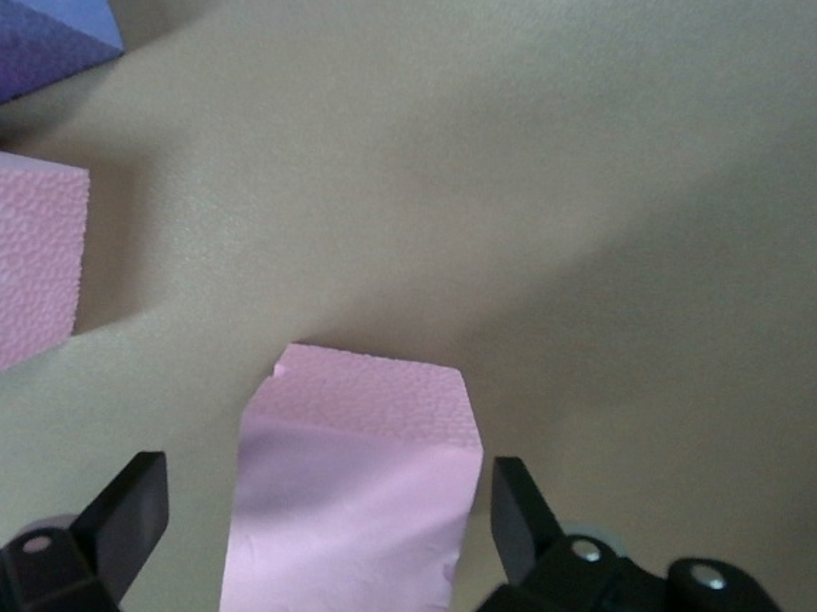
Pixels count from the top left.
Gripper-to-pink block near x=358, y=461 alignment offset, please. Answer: right: 0.9 centimeters, up: 2.1 centimeters
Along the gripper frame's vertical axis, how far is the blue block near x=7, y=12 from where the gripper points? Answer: up: 12.7 centimeters
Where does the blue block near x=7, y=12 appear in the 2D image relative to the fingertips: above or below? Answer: above
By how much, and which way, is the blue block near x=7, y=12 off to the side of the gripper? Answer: left: 7.5 centimeters
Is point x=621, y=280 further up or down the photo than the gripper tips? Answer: up
